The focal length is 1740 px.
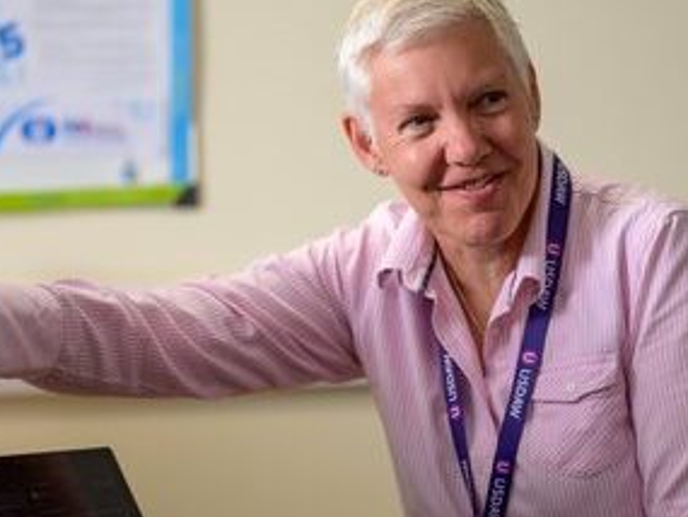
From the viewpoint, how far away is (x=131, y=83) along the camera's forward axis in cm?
268

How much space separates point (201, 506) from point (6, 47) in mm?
755

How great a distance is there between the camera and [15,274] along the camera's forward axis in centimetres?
265

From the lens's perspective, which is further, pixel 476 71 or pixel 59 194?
pixel 59 194

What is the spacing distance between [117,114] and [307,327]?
70cm

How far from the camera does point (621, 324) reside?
1.85 metres

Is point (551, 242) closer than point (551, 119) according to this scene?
Yes

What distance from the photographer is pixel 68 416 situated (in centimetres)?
266

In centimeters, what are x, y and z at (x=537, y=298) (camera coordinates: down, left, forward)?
(4, -21, 189)

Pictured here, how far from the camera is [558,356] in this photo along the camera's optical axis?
1866mm

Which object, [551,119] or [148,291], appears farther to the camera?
[551,119]

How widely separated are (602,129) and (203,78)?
0.64m

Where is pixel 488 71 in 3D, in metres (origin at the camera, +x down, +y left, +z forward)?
(-0.21, -0.16, 1.94)

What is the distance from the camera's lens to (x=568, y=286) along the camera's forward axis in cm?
190

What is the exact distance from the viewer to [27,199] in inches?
105

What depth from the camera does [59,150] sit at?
2.67 meters

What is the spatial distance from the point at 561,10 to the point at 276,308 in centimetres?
92

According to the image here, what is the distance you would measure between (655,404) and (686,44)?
1166mm

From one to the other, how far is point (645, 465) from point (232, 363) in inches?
21.3

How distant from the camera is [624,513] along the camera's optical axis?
1822 millimetres

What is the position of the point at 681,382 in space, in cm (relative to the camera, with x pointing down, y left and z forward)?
(13, -35, 179)
